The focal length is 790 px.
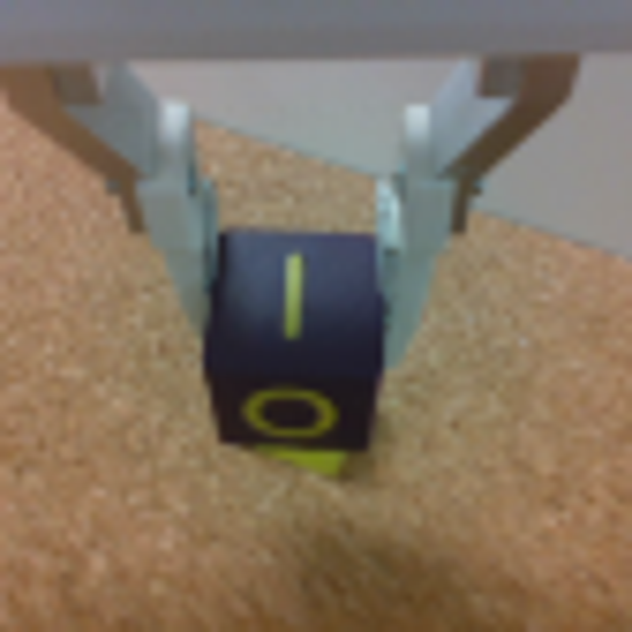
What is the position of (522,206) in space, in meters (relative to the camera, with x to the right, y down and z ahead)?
(0.093, -0.052, 0.371)

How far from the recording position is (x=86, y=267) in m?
0.315

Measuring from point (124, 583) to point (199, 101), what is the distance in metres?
0.282

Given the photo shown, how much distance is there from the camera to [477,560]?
227 mm

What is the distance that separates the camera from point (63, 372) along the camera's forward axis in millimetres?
268

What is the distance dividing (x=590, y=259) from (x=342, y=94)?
14.4 centimetres

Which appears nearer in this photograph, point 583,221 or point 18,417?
point 18,417

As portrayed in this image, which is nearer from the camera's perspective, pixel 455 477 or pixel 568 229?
pixel 455 477

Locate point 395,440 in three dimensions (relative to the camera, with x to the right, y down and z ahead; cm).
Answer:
(2.3, 4.0, 26.0)

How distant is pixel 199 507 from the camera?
0.231m

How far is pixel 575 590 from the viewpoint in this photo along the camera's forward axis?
0.731ft

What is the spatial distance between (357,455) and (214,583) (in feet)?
0.207

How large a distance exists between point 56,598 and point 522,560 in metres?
0.128

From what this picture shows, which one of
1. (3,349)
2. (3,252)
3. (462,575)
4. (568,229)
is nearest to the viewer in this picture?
(462,575)

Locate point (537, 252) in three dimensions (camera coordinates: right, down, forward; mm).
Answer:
(97, -29, 358)

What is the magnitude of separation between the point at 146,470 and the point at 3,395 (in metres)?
0.057

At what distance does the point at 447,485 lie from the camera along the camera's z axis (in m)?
0.247

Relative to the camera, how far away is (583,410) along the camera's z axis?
11.03 inches

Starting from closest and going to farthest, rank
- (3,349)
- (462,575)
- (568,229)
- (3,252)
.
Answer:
(462,575) → (3,349) → (3,252) → (568,229)

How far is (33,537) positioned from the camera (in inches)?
8.55

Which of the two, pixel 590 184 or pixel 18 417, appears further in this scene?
pixel 590 184

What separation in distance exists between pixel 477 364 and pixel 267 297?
145mm

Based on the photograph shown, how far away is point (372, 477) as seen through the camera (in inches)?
9.70
